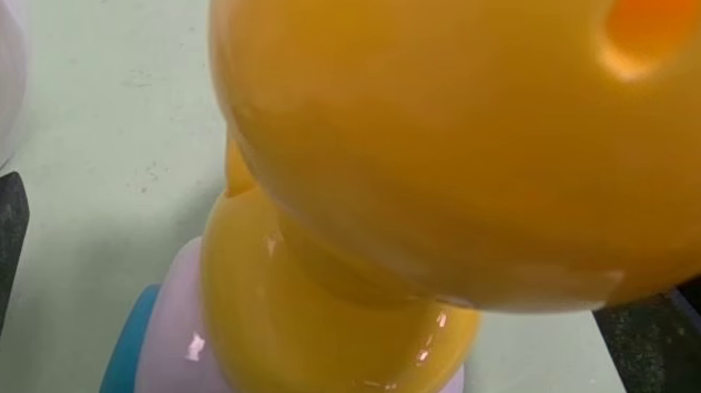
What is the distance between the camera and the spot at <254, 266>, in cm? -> 9.1
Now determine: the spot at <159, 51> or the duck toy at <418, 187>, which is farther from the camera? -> spot at <159, 51>
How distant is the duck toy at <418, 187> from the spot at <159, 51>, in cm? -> 12.8
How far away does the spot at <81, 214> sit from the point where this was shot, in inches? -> 5.5
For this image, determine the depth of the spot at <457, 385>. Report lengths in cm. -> 11.1
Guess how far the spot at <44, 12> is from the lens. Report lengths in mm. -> 161
